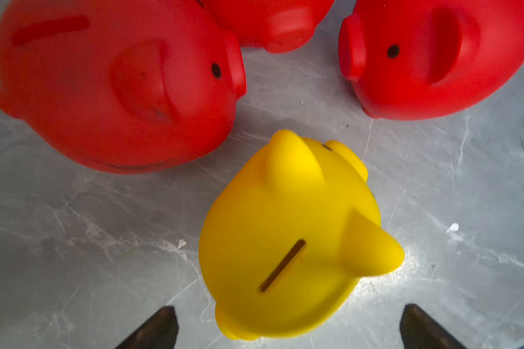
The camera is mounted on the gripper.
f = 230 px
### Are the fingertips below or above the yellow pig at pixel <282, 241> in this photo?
Below

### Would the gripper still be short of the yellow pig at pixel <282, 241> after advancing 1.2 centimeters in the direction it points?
Yes

